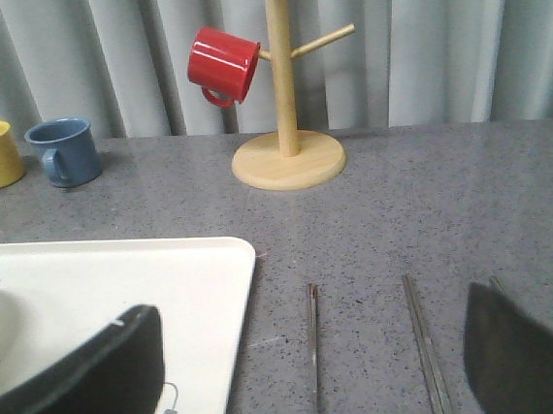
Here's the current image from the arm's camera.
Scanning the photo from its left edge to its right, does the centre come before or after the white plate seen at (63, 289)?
after

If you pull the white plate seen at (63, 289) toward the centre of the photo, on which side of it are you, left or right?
right

